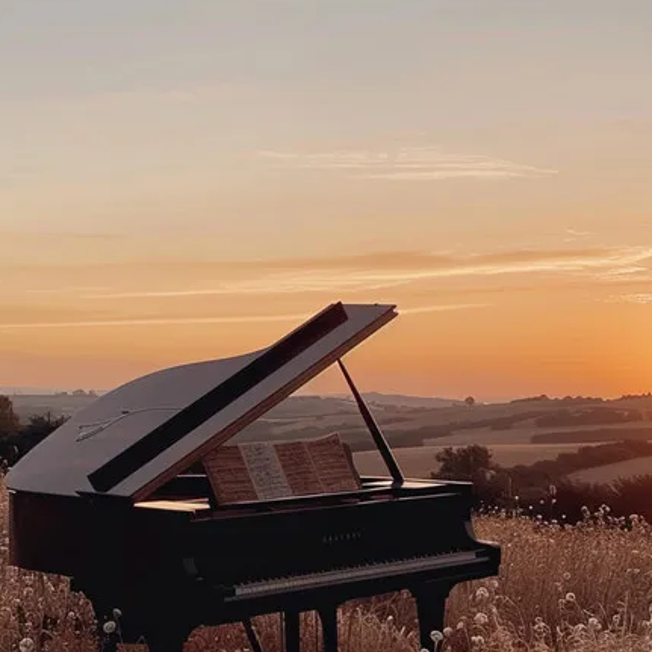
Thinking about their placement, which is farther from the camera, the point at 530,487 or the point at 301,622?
the point at 530,487

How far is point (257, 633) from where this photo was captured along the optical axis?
7472 millimetres

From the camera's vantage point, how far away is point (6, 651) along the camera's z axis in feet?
24.1

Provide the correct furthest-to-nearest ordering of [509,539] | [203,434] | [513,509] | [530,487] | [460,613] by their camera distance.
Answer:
[530,487], [513,509], [509,539], [460,613], [203,434]

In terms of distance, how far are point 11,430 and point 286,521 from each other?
1556 centimetres

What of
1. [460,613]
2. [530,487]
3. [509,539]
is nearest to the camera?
[460,613]

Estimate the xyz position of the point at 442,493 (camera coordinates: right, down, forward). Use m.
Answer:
(0.60, 0.87, 6.67)

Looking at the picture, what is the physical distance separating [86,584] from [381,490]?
1.56 metres

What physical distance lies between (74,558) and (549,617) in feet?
14.4

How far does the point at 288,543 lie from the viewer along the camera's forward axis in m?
5.85

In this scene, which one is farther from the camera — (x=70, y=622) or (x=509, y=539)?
(x=509, y=539)

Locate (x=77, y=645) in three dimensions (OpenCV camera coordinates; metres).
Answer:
(-1.36, 1.75, 6.98)

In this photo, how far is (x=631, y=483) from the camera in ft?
52.3

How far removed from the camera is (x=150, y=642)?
18.3 feet

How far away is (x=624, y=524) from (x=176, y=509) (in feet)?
27.4

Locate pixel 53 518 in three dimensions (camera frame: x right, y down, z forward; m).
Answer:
(-1.32, 0.93, 6.22)

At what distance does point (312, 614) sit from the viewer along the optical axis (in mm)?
7715

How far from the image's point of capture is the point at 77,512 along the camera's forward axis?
6059 mm

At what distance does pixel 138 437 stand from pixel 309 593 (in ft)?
3.70

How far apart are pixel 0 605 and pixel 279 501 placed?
2.82 meters

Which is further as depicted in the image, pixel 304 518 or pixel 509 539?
pixel 509 539

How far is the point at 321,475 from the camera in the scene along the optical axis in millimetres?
6332

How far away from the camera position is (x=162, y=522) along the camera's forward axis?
5545 millimetres
